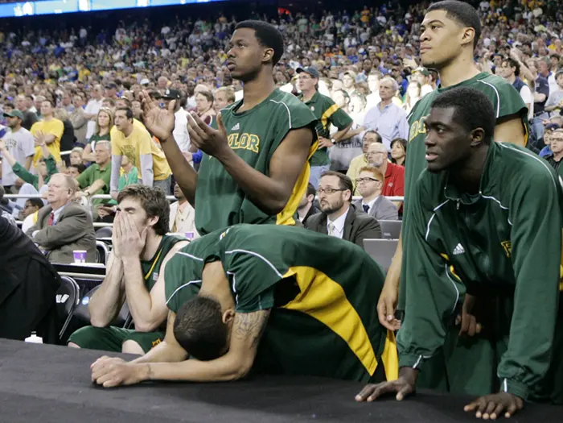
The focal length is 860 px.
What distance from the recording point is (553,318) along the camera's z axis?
247cm

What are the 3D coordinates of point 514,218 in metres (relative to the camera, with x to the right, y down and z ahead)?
(0.70, 0.02, 2.59)

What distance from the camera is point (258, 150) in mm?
3406

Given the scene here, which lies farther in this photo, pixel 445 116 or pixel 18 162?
pixel 18 162

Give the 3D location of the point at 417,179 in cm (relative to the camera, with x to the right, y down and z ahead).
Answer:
(49, -12, 313)

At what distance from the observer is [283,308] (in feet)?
10.6

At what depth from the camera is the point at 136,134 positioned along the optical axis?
356 inches

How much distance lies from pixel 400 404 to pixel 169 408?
68 centimetres

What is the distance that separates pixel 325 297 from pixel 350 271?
157mm

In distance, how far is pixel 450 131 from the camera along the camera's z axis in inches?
102

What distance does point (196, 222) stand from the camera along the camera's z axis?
3521 mm

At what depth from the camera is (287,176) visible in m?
3.36

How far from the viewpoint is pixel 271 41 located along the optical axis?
351 cm

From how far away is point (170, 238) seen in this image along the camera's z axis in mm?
4398

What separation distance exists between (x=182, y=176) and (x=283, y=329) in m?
0.79

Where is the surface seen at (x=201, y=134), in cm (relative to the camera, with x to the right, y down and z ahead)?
(-29, -28, 311)

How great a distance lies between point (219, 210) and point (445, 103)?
116 centimetres

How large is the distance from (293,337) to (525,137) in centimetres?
114

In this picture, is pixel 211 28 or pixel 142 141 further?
pixel 211 28

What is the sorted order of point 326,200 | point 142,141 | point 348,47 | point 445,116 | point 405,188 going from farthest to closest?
point 348,47 > point 142,141 > point 326,200 > point 405,188 > point 445,116

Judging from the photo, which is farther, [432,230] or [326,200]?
[326,200]

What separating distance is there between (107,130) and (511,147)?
8.00 metres

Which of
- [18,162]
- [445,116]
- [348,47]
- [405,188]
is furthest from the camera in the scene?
[348,47]
